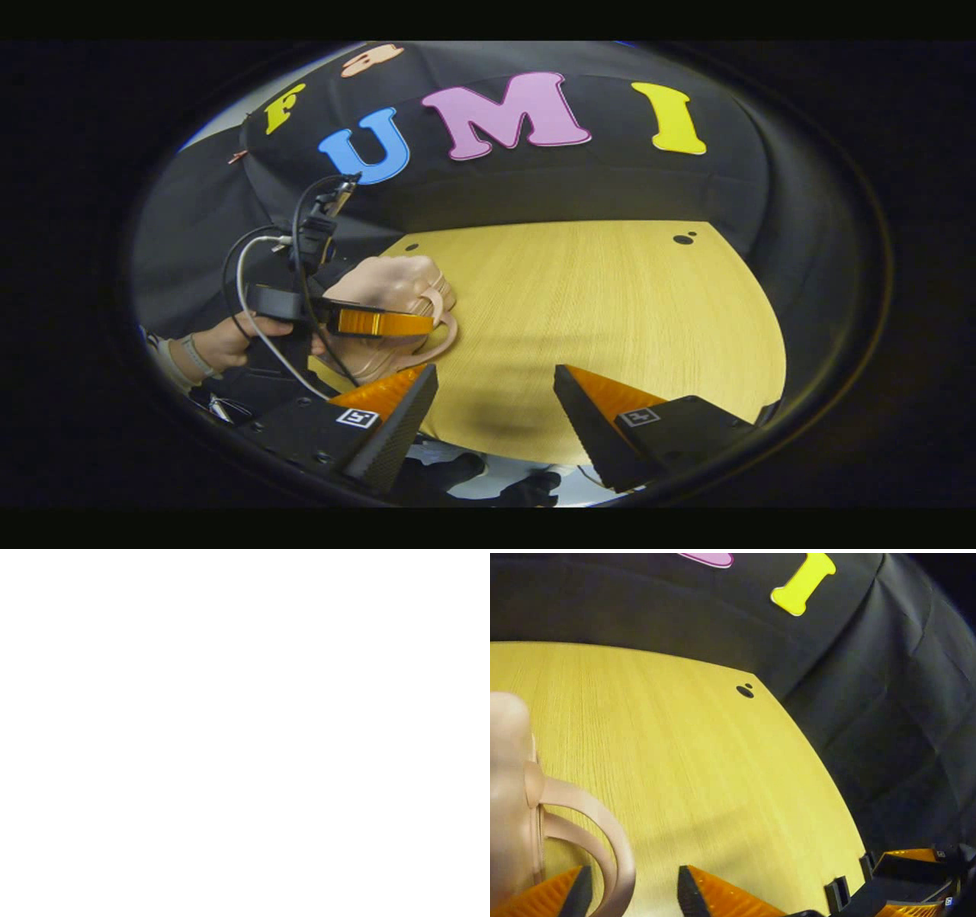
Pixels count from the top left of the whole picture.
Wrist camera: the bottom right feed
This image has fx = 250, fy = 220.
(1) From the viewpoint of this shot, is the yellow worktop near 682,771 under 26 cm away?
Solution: no
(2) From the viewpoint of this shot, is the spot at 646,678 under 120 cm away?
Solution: yes
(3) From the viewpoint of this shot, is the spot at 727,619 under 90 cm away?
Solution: yes
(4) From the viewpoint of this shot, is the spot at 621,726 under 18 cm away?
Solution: no
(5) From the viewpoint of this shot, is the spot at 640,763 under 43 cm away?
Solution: yes
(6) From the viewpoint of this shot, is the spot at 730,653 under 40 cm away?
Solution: no
